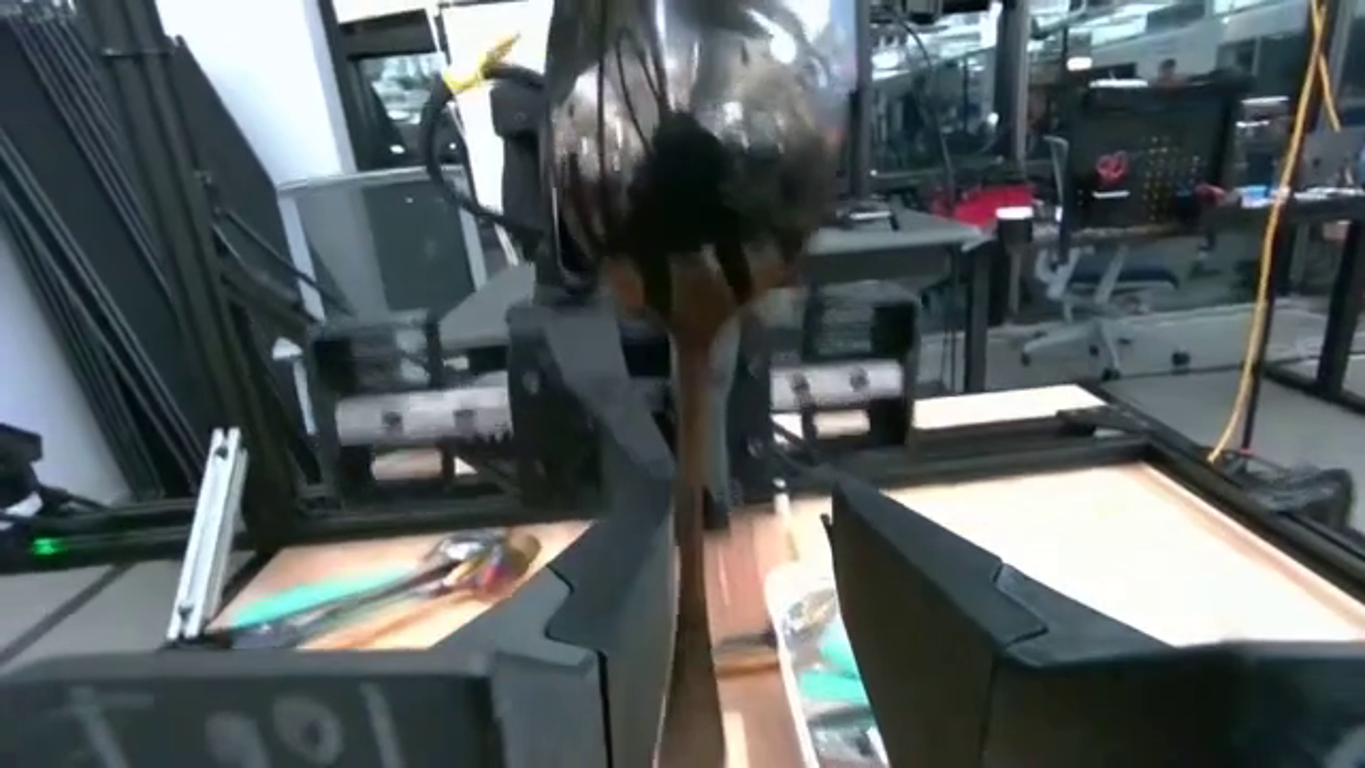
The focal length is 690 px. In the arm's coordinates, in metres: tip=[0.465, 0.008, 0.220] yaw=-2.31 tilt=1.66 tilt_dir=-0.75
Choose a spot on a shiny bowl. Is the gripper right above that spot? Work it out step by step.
Shiny bowl: at (694, 107)
Spot straight below the gripper: (762, 500)
Error right in the picture: about -0.006 m
Error up in the picture: about -0.002 m
Picture right, in the arm's axes = (cos(yaw), sin(yaw)) = (cos(-2.31), sin(-2.31)) = (-0.674, -0.739)
Picture up, in the arm's axes = (-sin(yaw), cos(yaw)) = (0.739, -0.674)
Move = error right * picture right + error up * picture up = -0.006 * (-0.674, -0.739) + (-0.002) * (0.739, -0.674) = (0.003, 0.006) m
Target = tip + move = (0.465, 0.008) + (0.003, 0.006) = (0.468, 0.014) m
Length of the move = sqrt(0.003^2 + 0.006^2) = 0.007 m
Lined up (within 0.02 m)? 0.007 < 0.02, so yes
